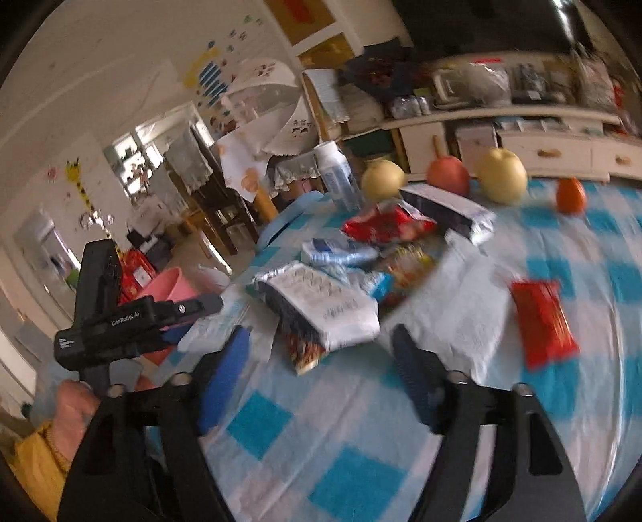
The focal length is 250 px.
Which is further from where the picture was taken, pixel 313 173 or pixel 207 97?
pixel 207 97

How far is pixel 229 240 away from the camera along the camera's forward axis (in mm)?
1761

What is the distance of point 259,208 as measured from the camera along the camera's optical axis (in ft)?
4.839

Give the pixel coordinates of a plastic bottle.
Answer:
(337, 169)

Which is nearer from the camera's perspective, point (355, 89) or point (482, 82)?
point (482, 82)

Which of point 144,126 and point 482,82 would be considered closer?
point 482,82

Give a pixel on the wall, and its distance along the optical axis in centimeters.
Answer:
[212, 76], 175.0 centimeters

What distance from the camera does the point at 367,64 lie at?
1064mm

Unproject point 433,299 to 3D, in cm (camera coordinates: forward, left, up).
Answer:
(18.9, -9.2, -2.7)

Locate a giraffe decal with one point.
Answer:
[74, 172]

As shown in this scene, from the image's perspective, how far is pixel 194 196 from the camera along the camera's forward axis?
4.972 feet

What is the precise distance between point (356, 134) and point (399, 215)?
1373 mm

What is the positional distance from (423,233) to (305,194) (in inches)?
14.91

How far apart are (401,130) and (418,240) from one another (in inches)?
45.62

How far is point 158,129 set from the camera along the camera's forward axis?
3.270m

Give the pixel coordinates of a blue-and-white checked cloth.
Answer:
(560, 395)

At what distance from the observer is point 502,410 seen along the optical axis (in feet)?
0.176

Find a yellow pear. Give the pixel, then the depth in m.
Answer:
[501, 176], 0.250 m

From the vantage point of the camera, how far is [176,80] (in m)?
2.623

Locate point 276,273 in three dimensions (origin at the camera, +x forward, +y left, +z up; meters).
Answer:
(0.259, 0.050, -0.008)

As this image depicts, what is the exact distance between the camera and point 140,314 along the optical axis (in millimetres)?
148

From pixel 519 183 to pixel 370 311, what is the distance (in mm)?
275
